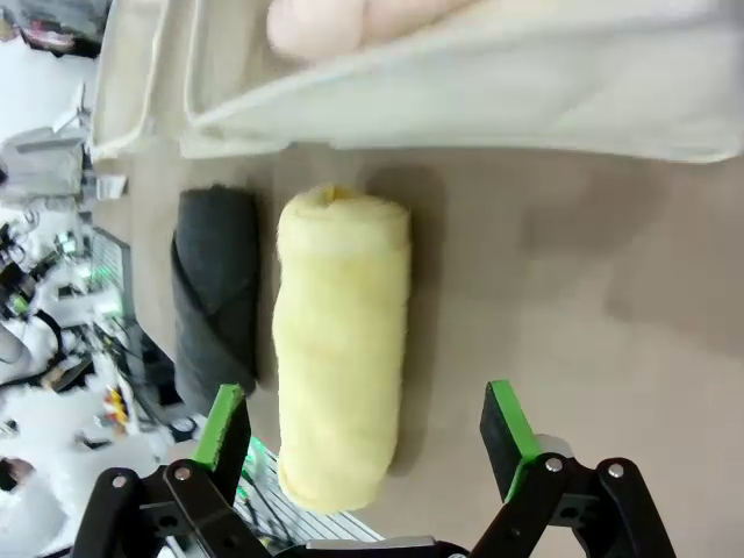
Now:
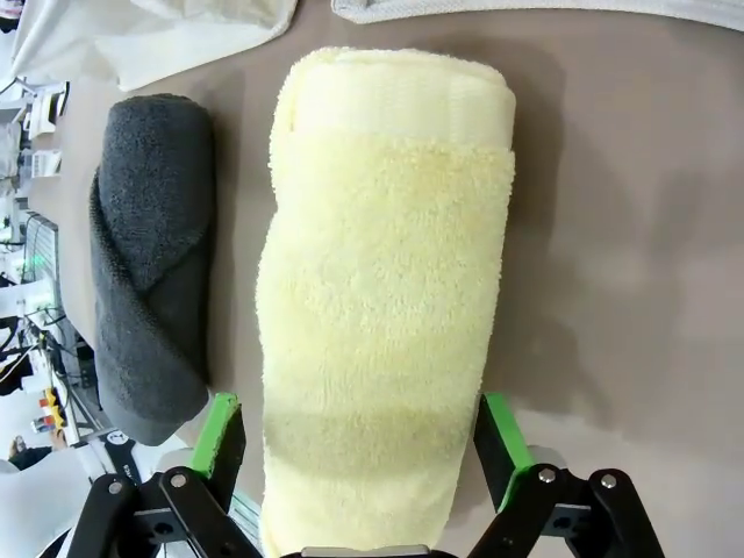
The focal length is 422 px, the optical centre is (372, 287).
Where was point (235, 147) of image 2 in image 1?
[269, 220]
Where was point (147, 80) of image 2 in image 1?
[202, 155]
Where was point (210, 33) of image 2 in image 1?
[246, 139]
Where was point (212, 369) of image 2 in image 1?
[259, 368]
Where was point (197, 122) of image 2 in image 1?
[242, 205]
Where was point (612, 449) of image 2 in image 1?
hidden
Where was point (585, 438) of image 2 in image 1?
[465, 416]
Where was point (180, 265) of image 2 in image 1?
[236, 300]
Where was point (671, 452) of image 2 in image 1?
hidden
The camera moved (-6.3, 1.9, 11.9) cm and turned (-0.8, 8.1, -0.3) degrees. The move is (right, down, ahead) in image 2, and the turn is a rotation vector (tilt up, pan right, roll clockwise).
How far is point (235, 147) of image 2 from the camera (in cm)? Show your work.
Match in image 1: (269, 220)
Lens distortion: too large to triangulate
Estimated depth ~ 24.3 cm
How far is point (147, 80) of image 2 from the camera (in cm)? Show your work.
Match in image 1: (202, 155)
Lens distortion: too large to triangulate
Estimated depth ~ 31.0 cm
